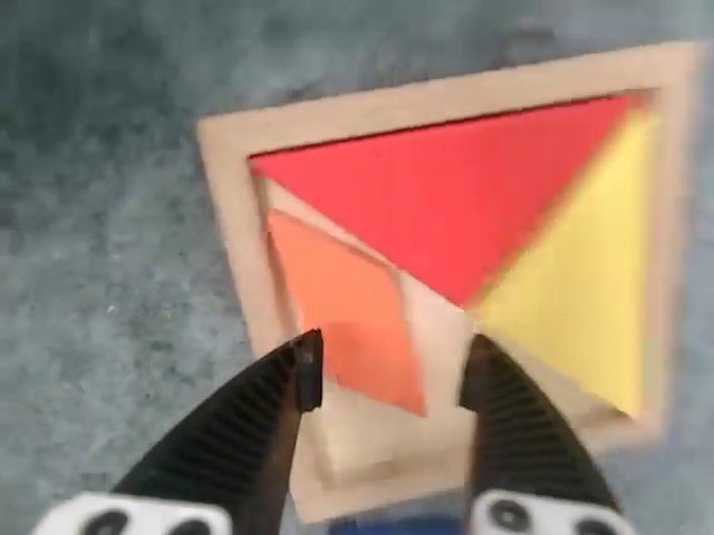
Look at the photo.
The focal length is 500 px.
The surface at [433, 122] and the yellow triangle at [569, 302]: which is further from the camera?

The yellow triangle at [569, 302].

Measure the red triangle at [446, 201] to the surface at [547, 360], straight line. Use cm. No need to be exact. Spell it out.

Six centimetres.

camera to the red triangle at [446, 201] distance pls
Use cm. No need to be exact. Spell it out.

Thirteen centimetres.

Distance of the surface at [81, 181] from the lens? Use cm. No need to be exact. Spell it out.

Twelve centimetres.

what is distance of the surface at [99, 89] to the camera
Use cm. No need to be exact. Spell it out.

Eleven centimetres.

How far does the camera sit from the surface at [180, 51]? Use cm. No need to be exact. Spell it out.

Eleven centimetres.

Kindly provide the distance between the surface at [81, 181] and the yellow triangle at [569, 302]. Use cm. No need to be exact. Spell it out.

Thirteen centimetres.

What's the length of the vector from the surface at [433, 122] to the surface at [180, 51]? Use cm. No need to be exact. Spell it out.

Six centimetres.

